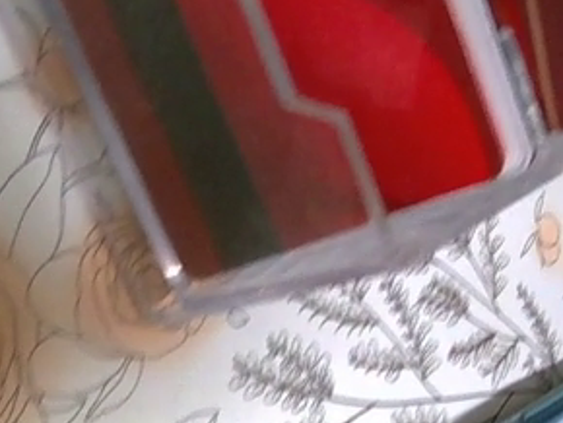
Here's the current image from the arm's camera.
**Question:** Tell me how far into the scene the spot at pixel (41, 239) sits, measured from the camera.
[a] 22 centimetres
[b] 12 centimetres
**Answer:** [b]

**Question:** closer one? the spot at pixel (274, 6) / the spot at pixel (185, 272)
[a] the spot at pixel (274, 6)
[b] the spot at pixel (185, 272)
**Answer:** [a]

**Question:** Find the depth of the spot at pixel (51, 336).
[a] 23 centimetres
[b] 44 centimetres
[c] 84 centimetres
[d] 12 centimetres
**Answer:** [d]

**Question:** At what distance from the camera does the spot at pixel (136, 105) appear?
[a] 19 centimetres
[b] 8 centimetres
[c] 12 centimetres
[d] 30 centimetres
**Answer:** [c]

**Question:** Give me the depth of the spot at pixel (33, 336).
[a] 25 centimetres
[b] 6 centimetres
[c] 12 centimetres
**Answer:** [c]

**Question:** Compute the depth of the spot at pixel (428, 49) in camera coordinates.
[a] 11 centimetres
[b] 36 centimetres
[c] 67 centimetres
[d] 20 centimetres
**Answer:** [a]

